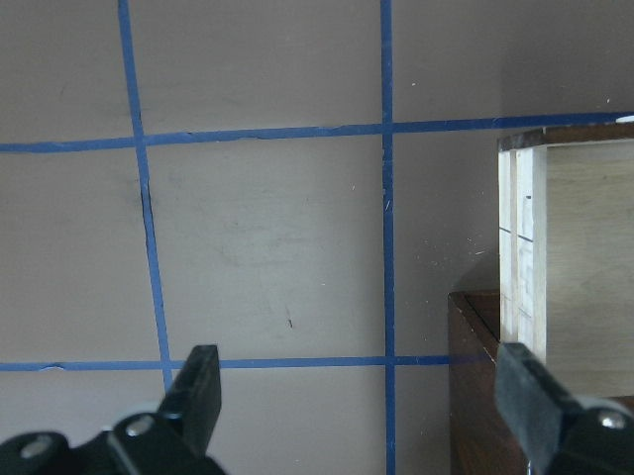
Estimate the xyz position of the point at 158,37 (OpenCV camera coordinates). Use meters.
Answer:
(-0.152, -0.182, 0.422)

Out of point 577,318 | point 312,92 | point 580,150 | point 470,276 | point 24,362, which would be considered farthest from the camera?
point 24,362

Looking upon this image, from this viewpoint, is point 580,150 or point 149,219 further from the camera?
point 149,219

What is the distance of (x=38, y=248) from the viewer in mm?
468

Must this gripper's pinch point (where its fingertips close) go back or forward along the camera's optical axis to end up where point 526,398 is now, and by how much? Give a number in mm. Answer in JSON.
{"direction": "back", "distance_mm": 39}

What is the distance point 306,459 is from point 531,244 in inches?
14.19

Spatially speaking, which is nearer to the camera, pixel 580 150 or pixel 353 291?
pixel 580 150

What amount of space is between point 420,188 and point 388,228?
0.158 feet

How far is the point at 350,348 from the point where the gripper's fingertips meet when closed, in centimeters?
32.5

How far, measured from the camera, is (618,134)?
245mm

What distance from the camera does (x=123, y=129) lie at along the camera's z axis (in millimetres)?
440

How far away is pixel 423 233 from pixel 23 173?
396 millimetres

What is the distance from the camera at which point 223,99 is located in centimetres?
43.1

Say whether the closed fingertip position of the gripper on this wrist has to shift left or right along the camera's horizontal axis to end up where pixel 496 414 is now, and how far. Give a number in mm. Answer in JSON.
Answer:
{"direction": "right", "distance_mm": 113}

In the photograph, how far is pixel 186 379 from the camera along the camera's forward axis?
12.1cm

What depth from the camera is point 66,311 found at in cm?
48.1

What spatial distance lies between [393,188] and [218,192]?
0.554 feet

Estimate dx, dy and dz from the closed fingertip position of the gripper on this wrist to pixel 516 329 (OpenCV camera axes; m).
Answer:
(0.118, 0.024, 0.153)

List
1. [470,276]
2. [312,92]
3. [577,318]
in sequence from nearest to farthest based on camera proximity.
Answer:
[577,318] → [312,92] → [470,276]

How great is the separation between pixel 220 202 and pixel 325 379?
21.2 cm

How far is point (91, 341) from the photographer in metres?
0.486

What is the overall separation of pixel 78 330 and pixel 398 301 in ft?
1.095

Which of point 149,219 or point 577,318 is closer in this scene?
point 577,318

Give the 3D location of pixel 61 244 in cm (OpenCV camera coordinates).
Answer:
(-26.5, 0.9, 46.6)

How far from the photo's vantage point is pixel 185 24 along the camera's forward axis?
419mm

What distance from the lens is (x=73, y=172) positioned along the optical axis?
451 mm

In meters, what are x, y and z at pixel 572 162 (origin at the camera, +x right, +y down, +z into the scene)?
(0.168, -0.050, 0.315)
